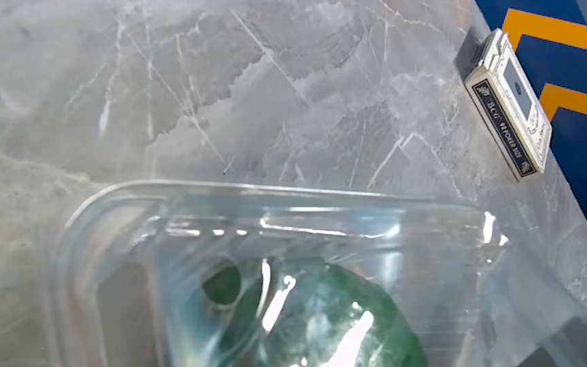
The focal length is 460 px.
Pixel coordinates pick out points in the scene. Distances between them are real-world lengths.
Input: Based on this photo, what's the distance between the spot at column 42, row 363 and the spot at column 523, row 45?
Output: It's about 502 mm.
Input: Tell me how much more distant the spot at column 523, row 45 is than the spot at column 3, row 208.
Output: 372 mm behind.
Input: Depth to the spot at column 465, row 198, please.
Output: About 292 mm from the camera.
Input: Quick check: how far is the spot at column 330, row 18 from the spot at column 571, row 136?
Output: I get 382 mm.
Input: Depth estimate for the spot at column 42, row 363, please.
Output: 107 mm from the camera.
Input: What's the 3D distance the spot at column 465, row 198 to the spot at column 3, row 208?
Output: 253 mm or so.
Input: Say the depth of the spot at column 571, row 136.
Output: The spot at column 571, row 136 sits about 513 mm away.
